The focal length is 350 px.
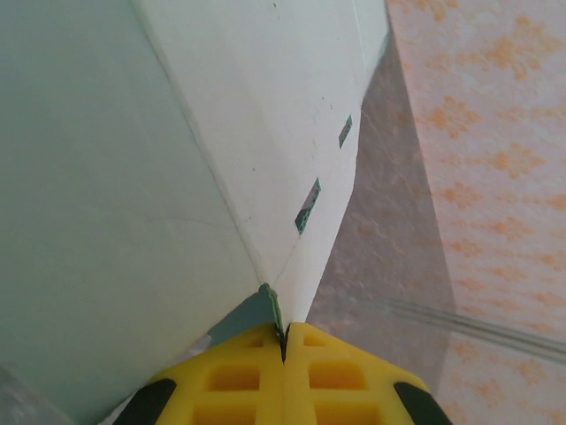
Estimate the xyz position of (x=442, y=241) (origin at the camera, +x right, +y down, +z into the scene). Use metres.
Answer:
(0.283, 0.048, 0.597)

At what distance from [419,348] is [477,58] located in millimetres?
433

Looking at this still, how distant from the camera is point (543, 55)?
296 mm

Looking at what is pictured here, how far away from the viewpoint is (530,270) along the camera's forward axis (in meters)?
0.56

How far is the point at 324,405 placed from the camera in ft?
0.19

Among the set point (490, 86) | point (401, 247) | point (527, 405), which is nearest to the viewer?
point (490, 86)

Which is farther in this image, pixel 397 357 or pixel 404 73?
pixel 397 357

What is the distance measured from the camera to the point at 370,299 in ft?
1.15

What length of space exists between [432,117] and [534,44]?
0.12 meters

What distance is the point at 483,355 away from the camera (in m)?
0.80

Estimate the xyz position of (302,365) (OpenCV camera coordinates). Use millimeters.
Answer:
(5, 30, 68)

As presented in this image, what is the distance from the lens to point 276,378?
0.209 ft

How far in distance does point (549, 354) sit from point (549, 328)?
0.248 ft

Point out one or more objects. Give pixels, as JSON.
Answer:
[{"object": "paper box", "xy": [133, 177]}]

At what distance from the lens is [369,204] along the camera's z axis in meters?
0.32

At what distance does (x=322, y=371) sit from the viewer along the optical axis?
71mm

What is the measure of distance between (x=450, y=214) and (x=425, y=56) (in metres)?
0.27

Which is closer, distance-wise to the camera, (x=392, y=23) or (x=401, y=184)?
(x=392, y=23)
